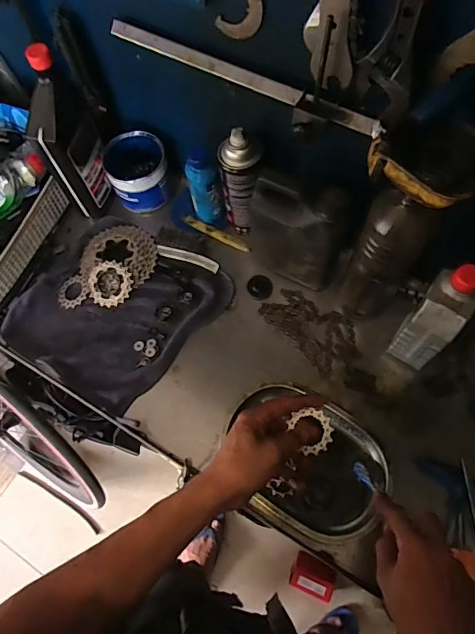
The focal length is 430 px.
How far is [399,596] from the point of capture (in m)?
0.422

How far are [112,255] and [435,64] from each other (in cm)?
50.8

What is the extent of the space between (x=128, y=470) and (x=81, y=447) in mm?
205

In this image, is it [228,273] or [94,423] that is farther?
[94,423]

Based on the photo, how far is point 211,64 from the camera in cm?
52.8

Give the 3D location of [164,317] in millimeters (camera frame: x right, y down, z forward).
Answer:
(-113, 0, 671)

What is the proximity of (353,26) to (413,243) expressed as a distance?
232 mm

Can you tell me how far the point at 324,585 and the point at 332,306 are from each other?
0.901 metres

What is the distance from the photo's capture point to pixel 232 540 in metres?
1.273

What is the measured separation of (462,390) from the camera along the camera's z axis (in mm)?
596

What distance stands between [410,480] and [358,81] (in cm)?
46.8

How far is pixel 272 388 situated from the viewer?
59.9 centimetres

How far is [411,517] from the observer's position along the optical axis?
0.460 metres

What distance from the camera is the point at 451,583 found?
1.362ft

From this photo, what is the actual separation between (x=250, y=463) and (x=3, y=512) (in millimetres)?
1282

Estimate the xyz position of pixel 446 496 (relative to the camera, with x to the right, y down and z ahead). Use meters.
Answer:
(0.262, 0.224, 0.543)

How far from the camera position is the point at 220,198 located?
681 mm

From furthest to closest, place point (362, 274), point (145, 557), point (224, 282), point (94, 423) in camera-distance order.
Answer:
point (94, 423), point (224, 282), point (362, 274), point (145, 557)

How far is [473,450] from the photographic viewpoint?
56.6cm

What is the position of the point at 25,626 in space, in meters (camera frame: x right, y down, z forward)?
(-0.164, 0.240, 0.336)

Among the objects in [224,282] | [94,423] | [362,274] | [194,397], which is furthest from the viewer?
[94,423]

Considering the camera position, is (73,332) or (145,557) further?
(73,332)
